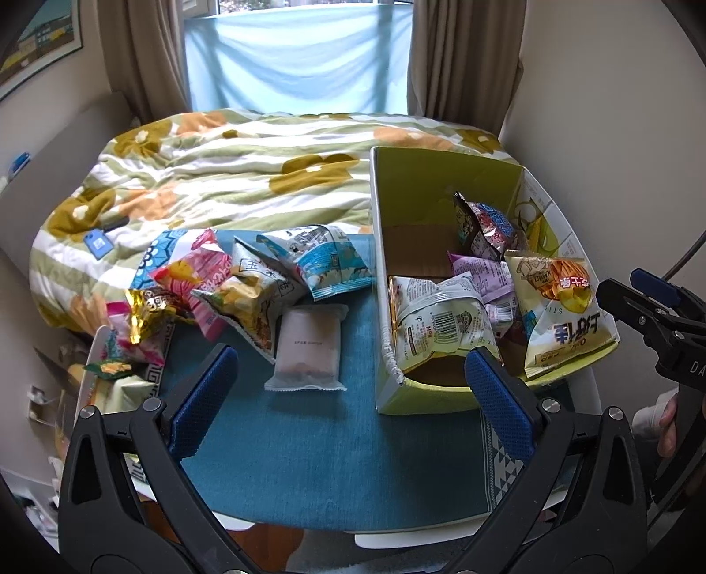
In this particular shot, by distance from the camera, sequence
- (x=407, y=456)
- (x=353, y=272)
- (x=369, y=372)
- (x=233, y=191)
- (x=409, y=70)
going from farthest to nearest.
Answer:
1. (x=409, y=70)
2. (x=233, y=191)
3. (x=353, y=272)
4. (x=369, y=372)
5. (x=407, y=456)

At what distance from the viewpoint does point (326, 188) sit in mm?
732

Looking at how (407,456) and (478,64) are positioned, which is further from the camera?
(478,64)

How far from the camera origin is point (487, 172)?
1.158ft

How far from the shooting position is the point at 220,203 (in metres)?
0.731

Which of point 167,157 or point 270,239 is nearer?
point 270,239

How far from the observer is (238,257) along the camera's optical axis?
0.937 ft

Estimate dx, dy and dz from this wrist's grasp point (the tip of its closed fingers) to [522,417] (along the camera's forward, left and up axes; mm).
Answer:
(-69, -52, -10)

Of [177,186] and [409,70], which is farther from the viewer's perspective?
[409,70]

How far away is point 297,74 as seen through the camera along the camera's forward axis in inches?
42.42

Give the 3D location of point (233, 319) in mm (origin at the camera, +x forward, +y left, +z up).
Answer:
(255, 122, -51)

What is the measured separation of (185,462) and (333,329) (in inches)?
9.37

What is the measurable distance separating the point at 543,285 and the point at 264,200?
710 mm

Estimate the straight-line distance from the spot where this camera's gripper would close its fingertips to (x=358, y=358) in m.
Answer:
0.175

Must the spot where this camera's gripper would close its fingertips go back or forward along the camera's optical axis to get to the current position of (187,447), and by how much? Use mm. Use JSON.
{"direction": "back", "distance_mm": 70}

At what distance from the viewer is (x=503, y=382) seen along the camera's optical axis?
8.0 centimetres

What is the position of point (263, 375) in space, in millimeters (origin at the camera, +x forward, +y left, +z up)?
(275, 100, -118)

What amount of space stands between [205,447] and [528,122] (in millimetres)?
1472

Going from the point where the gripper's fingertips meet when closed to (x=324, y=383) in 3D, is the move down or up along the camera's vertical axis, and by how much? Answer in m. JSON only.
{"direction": "down", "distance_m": 0.077}

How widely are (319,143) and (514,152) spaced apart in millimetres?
946

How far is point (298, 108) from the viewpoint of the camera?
3.976 ft

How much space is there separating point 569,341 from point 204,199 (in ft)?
3.013

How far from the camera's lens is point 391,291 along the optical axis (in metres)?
0.267

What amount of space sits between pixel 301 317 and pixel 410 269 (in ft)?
0.524

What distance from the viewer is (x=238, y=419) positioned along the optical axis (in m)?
0.243

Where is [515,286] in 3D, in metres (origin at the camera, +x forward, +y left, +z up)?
(0.231, -0.159, -0.016)

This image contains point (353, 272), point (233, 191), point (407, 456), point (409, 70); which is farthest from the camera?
point (409, 70)
